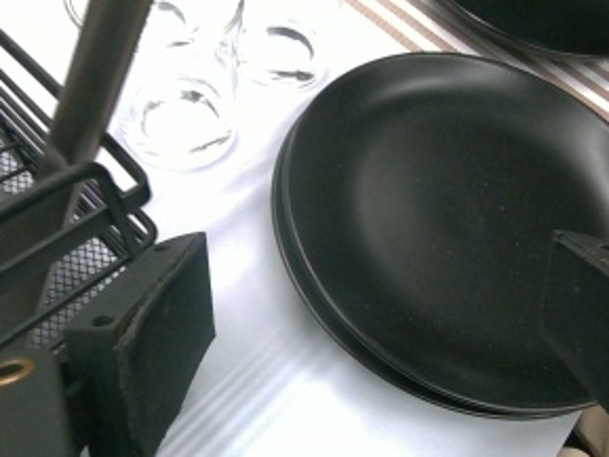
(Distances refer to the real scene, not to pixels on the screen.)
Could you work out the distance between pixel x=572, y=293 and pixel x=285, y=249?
13.8 cm.

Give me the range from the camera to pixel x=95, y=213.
9.7 cm.

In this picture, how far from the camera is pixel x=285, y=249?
21.0 cm.

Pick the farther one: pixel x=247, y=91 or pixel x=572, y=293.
Pixel x=247, y=91.

